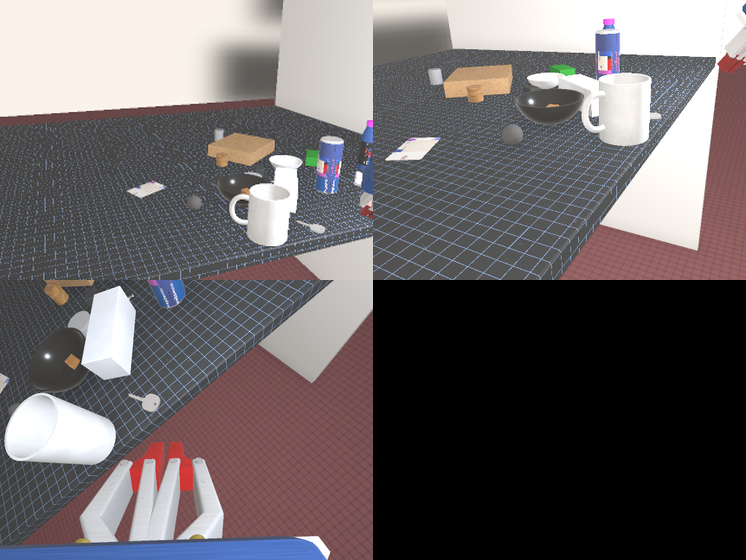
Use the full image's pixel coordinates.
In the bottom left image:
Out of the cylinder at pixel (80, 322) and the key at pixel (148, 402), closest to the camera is the key.
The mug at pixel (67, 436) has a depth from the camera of 190 mm.
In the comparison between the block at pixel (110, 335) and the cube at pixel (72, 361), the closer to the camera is the block.
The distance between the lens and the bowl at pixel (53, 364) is 333 mm.
